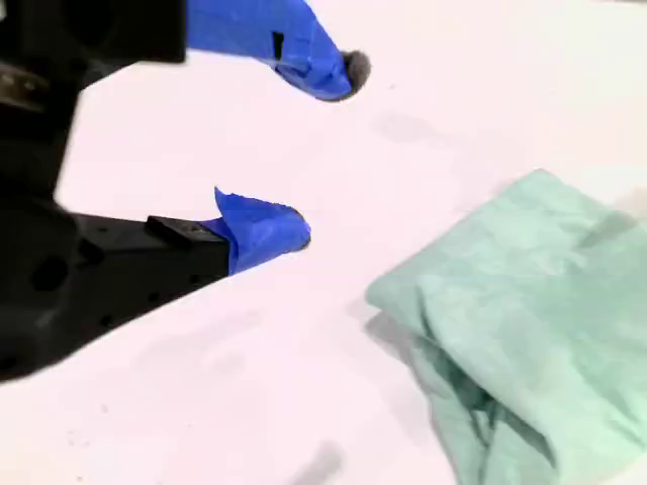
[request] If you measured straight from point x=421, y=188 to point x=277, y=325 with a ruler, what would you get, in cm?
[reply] ~14.6 cm
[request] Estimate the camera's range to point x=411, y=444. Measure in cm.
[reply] ~21.3 cm
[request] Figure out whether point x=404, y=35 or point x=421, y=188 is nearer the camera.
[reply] Point x=421, y=188
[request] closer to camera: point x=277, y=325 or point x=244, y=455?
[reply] Point x=244, y=455
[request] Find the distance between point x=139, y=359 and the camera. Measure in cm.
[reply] ~31.3 cm
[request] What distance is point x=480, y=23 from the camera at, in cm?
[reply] ~41.2 cm
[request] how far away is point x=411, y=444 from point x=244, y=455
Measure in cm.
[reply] ~9.4 cm
